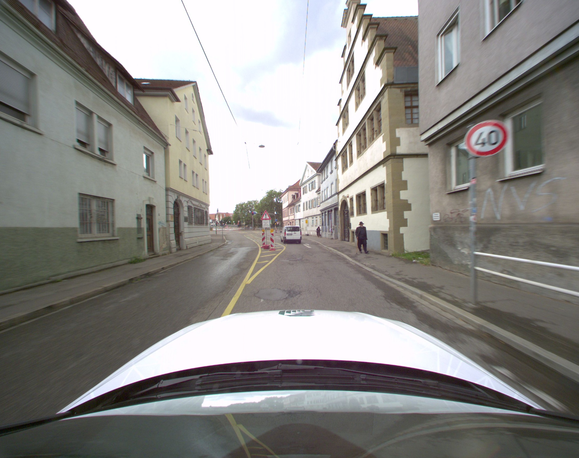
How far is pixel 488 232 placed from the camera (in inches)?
201

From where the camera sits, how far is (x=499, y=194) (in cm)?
488

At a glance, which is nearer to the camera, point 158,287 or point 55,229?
point 158,287

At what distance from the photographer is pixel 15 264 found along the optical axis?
5629 mm

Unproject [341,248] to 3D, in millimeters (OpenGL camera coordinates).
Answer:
(3290, -1392, -14836)

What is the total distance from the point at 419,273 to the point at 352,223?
10.4 m

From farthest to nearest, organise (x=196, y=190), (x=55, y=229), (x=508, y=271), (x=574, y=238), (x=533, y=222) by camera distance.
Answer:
(x=196, y=190) > (x=55, y=229) > (x=508, y=271) > (x=533, y=222) > (x=574, y=238)

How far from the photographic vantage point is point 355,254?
38.4ft

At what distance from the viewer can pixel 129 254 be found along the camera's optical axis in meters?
10.2

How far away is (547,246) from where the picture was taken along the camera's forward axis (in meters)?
3.94

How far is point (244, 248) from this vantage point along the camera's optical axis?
62.0 feet

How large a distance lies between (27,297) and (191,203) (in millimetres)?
15011

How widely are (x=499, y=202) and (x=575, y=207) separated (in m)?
1.33

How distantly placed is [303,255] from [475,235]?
807cm

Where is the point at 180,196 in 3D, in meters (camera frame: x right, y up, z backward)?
(-8.83, 2.39, -16.97)

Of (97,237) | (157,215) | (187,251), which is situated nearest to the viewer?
(97,237)

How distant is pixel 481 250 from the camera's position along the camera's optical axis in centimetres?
533

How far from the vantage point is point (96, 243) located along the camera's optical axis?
8318mm

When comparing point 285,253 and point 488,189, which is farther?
point 285,253

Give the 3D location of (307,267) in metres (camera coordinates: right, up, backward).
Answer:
(0.56, -1.56, -8.56)

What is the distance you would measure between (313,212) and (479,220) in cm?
3224

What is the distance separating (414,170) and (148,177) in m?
14.3

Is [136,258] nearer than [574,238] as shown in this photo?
No
